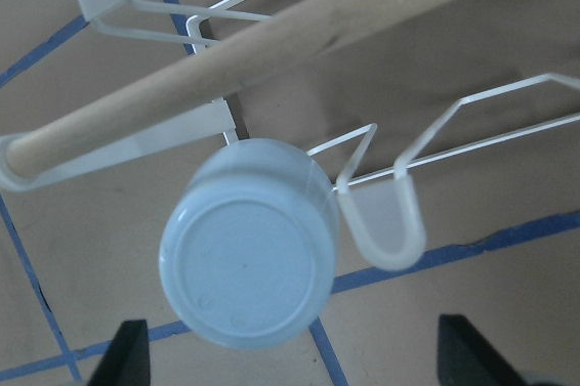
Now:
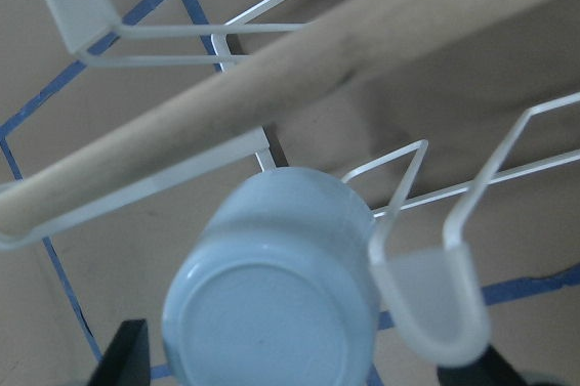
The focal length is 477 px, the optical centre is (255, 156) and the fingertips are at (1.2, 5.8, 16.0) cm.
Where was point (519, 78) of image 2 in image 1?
[453, 73]
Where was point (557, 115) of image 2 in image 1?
[483, 105]
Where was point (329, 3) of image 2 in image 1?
out of view
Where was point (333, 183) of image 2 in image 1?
[297, 151]
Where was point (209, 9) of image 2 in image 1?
out of view
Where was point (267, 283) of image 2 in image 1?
[250, 217]
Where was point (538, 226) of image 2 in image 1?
[465, 200]
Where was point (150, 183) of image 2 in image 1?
[136, 146]
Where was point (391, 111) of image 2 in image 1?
[346, 98]
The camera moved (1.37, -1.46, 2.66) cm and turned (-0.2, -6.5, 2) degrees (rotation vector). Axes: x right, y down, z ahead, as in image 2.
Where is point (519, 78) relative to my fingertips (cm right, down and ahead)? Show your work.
Match in image 1: (453, 73)
Lens distortion: small
Without the rotation = (453, 73) rotated by (0.2, 6.5, -2) degrees = (517, 58)
Shift in y = 58 − 78 = -20 px
Pixels from centre = 58 − 156 = -98 px
Depth = (focal length × move down − pixels from centre × move ahead) ÷ shift = (477 × (-1.46) − (-98) × 2.66) ÷ (-20) = (-696.42 − (-260.68)) ÷ (-20) = -435.74 ÷ (-20) = 21.8 cm
Right of the camera = (x − centre x) × depth ÷ focal length = (519 − 255) × 21.8 ÷ 477 = 12.1 cm
Down from the camera = (y − centre y) × depth ÷ focal length = (78 − 156) × 21.8 ÷ 477 = -3.6 cm
From the fingertips = (right, down, depth) − fingertips = (12.1, -3.6, 21.8) − (1.2, 5.8, 16.0) = (10.9, -9.4, 5.8) cm
Would closing now pinch that exact spot? no
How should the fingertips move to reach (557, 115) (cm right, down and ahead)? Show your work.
Match in image 1: (483, 105)
Lens distortion: small
Without the rotation = (483, 105) rotated by (0.2, 6.5, -2) degrees = (552, 91)
Shift in y = 91 − 115 = -24 px
Pixels from centre = 91 − 156 = -65 px
Depth = (focal length × move down − pixels from centre × move ahead) ÷ shift = (477 × (-1.46) − (-65) × 2.66) ÷ (-24) = (-696.42 − (-172.9)) ÷ (-24) = -523.52 ÷ (-24) = 21.8 cm
Right of the camera = (x − centre x) × depth ÷ focal length = (557 − 255) × 21.8 ÷ 477 = 13.8 cm
Down from the camera = (y − centre y) × depth ÷ focal length = (115 − 156) × 21.8 ÷ 477 = -1.9 cm
From the fingertips = (right, down, depth) − fingertips = (13.8, -1.9, 21.8) − (1.2, 5.8, 16.0) = (12.6, -7.7, 5.8) cm
Would closing now pinch that exact spot? no
